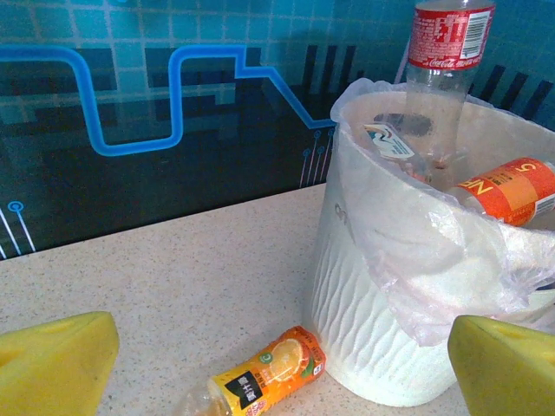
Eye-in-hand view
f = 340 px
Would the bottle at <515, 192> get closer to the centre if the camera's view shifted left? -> no
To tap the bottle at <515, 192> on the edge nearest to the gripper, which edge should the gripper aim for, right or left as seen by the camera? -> left
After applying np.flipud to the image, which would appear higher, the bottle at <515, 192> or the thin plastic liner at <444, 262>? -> the thin plastic liner
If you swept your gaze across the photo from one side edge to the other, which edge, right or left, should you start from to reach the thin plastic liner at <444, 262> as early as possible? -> right
